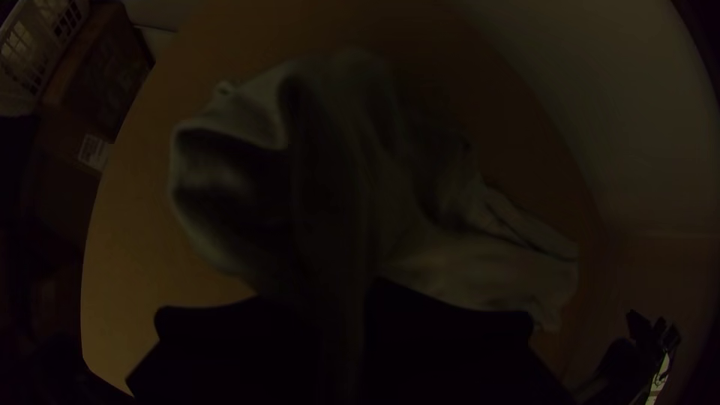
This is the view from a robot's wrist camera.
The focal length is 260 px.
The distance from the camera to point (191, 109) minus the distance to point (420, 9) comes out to -101 millimetres.
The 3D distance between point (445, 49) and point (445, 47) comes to 6 millimetres.
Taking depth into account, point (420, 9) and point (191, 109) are 284 millimetres apart.
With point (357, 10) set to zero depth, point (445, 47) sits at 47 millimetres.
